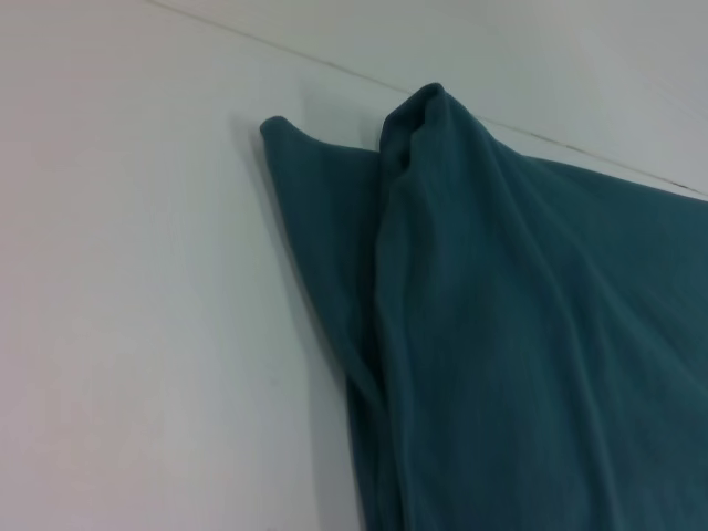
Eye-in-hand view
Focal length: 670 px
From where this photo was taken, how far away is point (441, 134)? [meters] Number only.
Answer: 0.285
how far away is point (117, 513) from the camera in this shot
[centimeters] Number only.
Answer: 17.5
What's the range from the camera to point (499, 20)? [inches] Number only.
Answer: 19.2
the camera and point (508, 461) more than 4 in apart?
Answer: Yes
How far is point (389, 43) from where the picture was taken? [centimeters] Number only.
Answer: 38.7
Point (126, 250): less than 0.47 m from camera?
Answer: Yes
